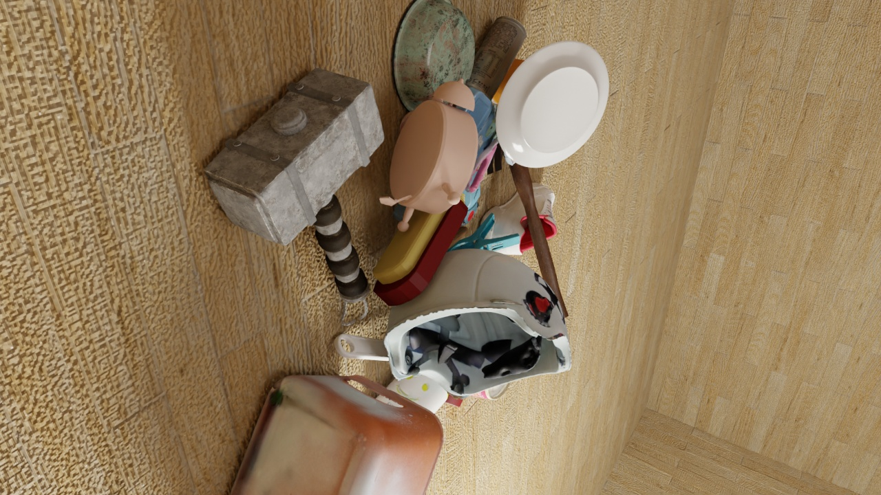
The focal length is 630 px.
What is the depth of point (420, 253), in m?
0.782
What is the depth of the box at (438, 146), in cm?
89.1
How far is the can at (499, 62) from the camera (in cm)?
91.5
